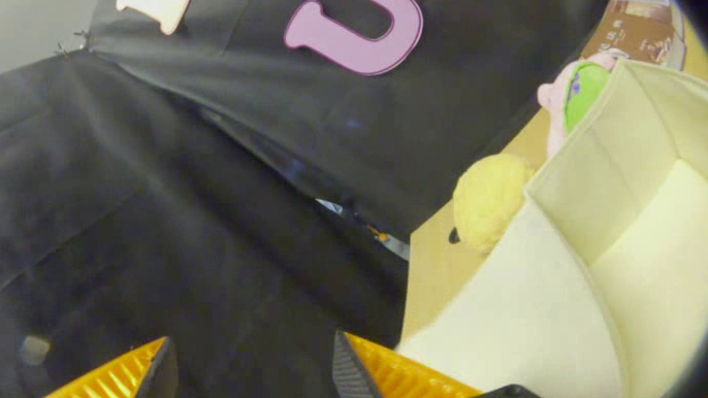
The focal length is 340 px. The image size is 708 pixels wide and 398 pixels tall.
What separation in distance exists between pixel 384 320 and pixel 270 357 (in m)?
0.316

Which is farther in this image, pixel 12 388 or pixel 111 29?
pixel 111 29

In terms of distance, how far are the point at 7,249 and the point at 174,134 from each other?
541 mm

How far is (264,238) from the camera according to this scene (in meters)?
0.736

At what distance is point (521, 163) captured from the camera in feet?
1.568

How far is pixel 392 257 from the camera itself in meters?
0.940

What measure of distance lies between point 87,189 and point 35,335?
1.210 ft

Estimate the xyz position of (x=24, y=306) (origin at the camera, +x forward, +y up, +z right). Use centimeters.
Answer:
(32.6, -21.0, -51.9)

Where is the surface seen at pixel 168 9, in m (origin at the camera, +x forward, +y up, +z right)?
(0.738, 0.659, -0.487)

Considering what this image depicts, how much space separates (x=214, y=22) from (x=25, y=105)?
596 mm

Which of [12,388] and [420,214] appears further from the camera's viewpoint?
[420,214]

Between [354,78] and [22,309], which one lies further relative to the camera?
[354,78]

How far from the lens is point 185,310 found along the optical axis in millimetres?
516

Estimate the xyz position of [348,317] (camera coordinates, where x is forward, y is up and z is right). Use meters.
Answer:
(0.723, -0.302, 0.000)

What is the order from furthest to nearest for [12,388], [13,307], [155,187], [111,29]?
[111,29] → [155,187] → [13,307] → [12,388]

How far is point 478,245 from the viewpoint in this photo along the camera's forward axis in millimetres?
534

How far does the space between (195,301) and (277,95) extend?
0.632 metres

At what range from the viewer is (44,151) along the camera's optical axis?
51.6 cm

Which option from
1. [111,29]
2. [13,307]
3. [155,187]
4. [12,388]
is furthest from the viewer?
[111,29]

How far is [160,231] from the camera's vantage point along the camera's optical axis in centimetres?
58.3

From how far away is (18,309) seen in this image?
1.034ft

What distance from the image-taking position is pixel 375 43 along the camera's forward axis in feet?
2.459

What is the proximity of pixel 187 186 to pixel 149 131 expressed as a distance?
9.00 inches
